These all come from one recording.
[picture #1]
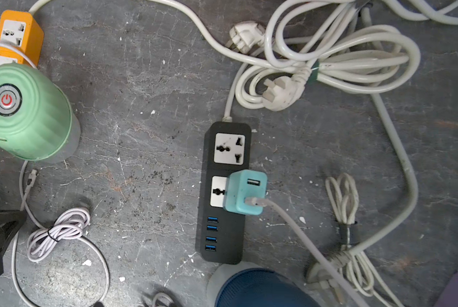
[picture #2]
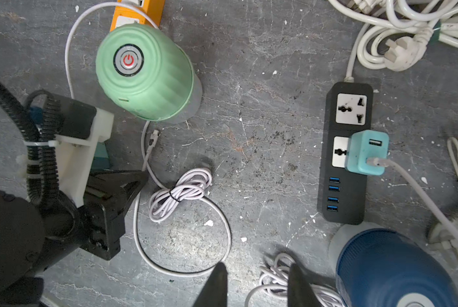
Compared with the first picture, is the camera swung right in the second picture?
no
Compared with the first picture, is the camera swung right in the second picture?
no
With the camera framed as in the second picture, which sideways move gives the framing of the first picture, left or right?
right
